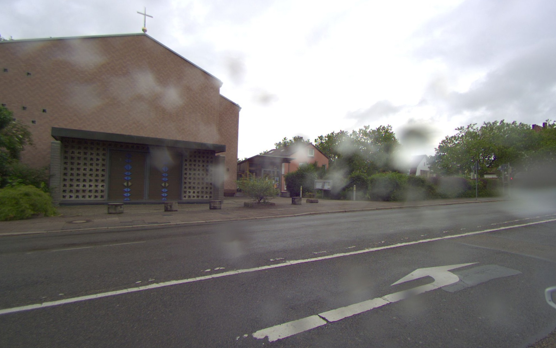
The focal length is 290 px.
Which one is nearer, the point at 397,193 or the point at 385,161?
the point at 397,193

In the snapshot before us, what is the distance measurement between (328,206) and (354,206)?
1.48m

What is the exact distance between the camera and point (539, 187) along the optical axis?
4567cm

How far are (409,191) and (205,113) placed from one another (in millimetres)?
17748

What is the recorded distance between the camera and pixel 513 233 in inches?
303

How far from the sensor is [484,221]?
967 cm

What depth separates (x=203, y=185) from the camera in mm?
20588

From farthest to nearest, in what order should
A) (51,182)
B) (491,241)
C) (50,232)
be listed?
1. (51,182)
2. (50,232)
3. (491,241)

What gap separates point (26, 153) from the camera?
1817 cm

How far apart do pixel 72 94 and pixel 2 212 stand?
39.8 ft

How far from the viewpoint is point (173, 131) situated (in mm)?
22982

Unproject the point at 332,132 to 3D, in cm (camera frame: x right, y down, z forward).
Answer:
(1483, -1087, 7786)

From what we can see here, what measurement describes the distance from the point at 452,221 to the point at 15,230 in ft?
44.8

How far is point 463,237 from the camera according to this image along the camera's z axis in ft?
23.4

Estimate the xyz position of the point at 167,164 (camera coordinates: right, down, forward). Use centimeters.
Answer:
(-746, -59, 1941)

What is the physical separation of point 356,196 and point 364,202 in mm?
4637

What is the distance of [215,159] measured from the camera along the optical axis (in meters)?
20.5

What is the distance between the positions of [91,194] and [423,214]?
58.3 ft

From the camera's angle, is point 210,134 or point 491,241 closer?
point 491,241

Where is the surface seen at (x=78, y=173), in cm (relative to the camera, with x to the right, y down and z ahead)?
(-1148, -4, 1667)

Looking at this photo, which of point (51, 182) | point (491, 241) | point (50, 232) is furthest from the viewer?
point (51, 182)

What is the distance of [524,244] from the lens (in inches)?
252

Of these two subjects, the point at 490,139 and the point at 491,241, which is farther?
the point at 490,139
